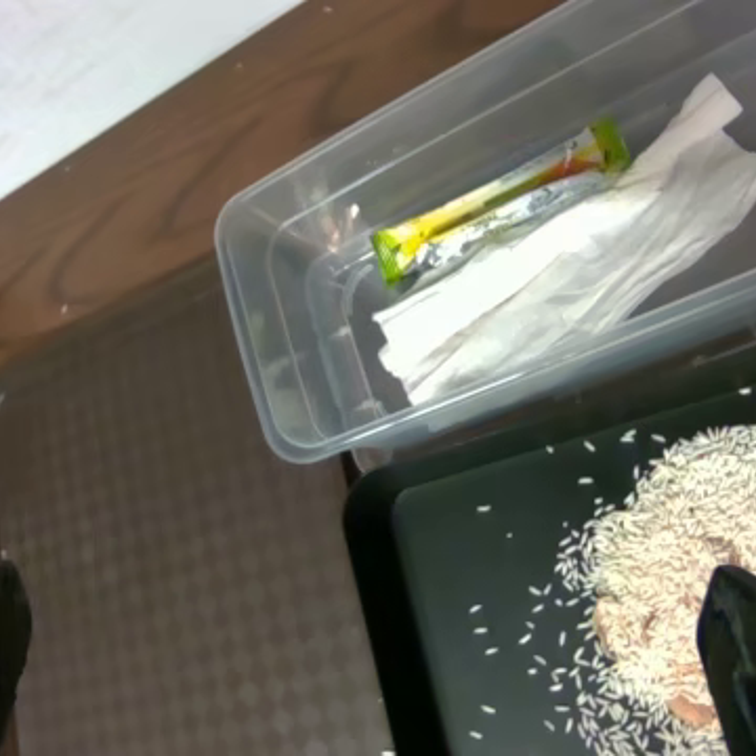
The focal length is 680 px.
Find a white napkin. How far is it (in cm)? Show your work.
Pixel: (551, 286)
Edges: (403, 385), (737, 145)
Size in pixels = √((737 − 403)² + (385 − 145)²) = 411 px
True size ≈ 19.5 cm
Depth = focal length × true size / size in pixels = 680 × 19.5 / 411 = 32.3 cm
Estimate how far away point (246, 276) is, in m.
0.316
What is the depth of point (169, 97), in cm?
49.4
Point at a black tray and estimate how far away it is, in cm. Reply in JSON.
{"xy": [448, 557], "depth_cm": 35.3}
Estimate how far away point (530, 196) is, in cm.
33.4
